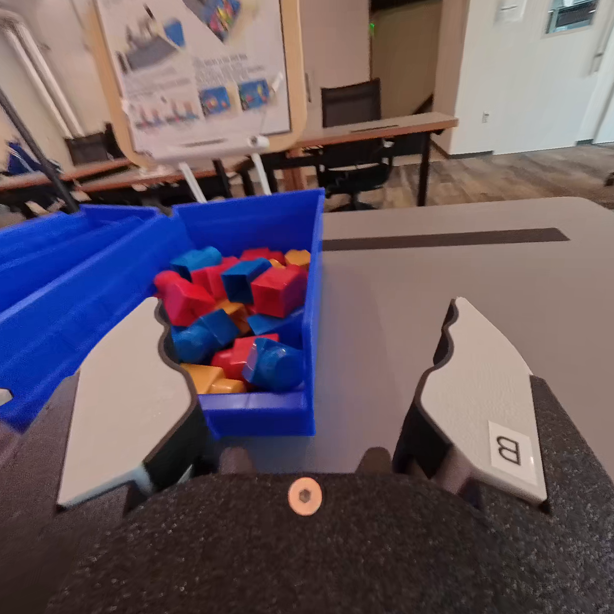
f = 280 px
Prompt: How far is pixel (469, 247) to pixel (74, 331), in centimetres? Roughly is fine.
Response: roughly 46 centimetres

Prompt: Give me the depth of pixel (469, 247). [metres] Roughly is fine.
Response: The camera is 0.39 metres from pixel (469, 247).

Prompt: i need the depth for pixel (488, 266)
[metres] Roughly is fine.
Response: Somewhere near 0.34 metres.

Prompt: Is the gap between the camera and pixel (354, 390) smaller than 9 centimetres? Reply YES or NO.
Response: NO

